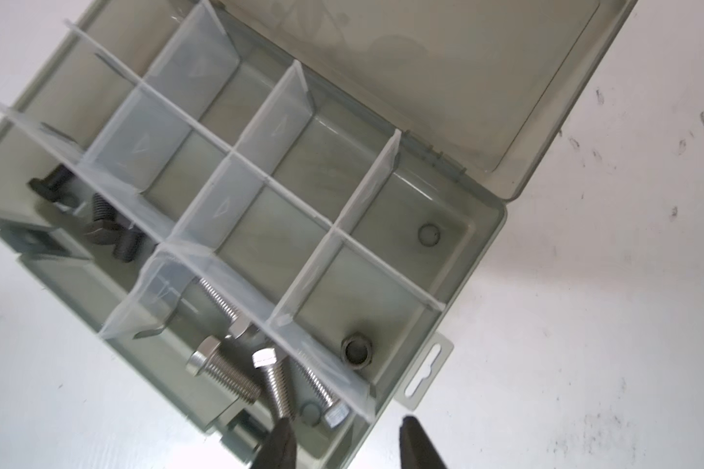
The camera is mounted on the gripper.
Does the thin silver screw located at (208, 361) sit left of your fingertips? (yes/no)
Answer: Yes
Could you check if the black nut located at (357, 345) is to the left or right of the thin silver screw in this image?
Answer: Right
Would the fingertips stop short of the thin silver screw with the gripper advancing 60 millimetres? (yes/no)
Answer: Yes
